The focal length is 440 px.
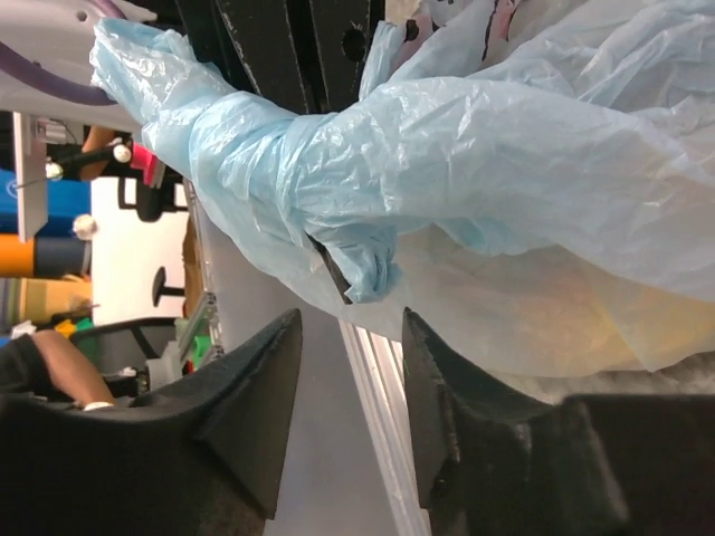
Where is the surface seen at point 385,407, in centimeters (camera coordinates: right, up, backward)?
(2.0, -14.1, -44.0)

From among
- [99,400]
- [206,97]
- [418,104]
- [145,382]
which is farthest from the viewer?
[145,382]

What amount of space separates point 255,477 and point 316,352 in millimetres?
477

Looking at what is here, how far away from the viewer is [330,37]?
133mm

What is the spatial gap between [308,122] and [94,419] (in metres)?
0.101

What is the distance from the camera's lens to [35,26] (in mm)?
250

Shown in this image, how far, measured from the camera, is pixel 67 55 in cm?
27.3

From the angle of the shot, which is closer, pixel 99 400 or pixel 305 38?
pixel 305 38

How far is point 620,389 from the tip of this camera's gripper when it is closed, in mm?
199

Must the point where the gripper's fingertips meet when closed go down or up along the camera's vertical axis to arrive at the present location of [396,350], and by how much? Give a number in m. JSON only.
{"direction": "down", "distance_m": 0.064}

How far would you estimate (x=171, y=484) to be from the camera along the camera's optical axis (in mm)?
57

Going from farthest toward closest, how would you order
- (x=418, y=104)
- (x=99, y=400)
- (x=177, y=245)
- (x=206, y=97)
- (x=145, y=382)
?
(x=177, y=245) → (x=145, y=382) → (x=99, y=400) → (x=206, y=97) → (x=418, y=104)

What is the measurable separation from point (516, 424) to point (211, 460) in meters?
0.044

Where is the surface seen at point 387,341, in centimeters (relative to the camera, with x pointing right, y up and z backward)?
(2.1, -7.6, -44.6)

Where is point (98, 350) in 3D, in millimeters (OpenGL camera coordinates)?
(-1155, -363, -1881)

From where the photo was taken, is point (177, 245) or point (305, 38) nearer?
point (305, 38)

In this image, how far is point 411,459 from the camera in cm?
40.7

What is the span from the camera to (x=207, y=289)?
95.3 cm

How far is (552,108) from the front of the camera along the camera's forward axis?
0.119 m

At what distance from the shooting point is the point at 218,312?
0.892m

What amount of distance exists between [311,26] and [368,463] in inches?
16.98

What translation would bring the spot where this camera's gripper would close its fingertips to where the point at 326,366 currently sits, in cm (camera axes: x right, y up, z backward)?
(-4.2, -10.4, -38.5)

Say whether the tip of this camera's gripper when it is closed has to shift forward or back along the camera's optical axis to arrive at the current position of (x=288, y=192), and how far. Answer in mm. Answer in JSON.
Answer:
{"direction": "back", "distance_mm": 24}

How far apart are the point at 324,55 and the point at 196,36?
0.045 m

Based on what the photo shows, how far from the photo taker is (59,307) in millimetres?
2240

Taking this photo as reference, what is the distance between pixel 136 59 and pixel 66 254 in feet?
9.054

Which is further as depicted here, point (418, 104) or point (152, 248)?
point (152, 248)
